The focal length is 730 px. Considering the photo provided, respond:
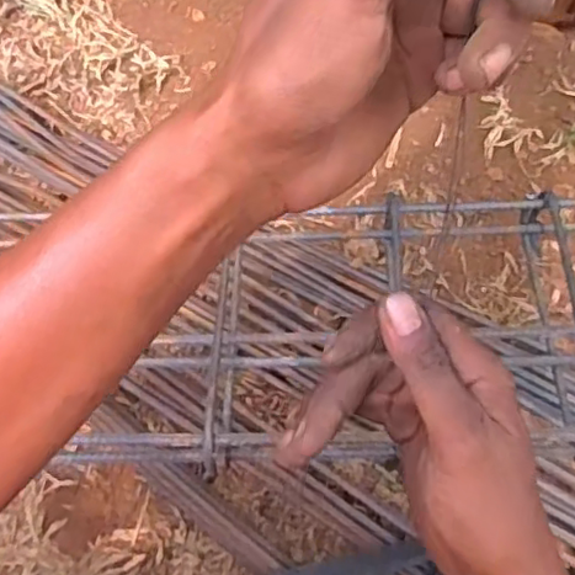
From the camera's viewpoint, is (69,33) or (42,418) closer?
(42,418)

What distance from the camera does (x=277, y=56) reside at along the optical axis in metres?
0.220

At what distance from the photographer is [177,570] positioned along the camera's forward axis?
83.4 cm

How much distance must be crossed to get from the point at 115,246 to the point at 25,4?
1092 millimetres

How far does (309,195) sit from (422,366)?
0.108 meters

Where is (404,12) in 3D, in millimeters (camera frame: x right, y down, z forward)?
(43, -102, 261)

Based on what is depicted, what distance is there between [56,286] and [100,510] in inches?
26.60

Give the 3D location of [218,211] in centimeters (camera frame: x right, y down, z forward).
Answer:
(-2.4, -2.7, 25.1)

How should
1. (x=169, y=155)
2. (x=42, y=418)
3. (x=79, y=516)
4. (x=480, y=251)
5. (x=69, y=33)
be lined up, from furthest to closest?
(x=69, y=33) → (x=480, y=251) → (x=79, y=516) → (x=42, y=418) → (x=169, y=155)

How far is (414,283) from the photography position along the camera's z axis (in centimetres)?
95.3

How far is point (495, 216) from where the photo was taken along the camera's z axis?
93.8cm

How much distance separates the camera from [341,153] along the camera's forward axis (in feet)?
0.850

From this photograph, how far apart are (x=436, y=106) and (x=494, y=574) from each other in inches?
29.36

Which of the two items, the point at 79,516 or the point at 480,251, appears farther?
the point at 480,251

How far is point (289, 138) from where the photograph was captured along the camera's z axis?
0.756 ft

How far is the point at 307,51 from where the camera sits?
21.7 cm

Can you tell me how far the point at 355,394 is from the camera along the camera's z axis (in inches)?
13.90

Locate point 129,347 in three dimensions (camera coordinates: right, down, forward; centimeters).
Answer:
(-5.8, 2.1, 27.2)

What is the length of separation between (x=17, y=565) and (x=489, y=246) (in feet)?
2.170

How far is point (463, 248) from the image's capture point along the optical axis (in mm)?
961

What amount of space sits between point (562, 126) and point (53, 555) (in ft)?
2.593

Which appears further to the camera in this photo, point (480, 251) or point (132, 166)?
point (480, 251)

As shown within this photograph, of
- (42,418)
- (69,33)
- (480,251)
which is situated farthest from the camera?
(69,33)
